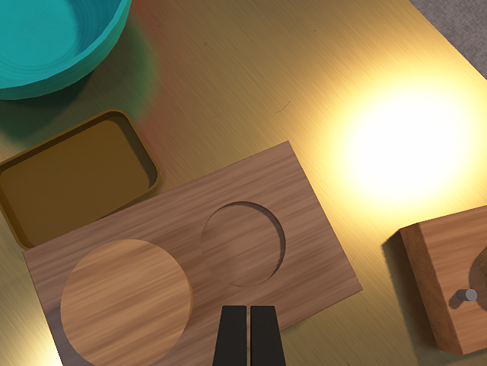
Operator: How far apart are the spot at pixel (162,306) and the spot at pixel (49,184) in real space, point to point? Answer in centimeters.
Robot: 14
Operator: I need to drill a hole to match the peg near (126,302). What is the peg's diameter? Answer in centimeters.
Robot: 4
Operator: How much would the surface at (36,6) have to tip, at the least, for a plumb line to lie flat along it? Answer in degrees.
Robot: 90
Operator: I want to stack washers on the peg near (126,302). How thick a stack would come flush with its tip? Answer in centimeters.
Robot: 6
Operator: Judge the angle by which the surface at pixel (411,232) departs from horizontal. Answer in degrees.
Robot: 90
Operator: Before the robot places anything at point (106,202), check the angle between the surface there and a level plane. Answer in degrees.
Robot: 0
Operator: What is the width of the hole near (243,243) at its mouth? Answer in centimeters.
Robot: 4
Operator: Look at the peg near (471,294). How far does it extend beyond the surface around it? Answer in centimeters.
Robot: 1
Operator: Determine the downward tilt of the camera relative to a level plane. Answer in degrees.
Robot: 75
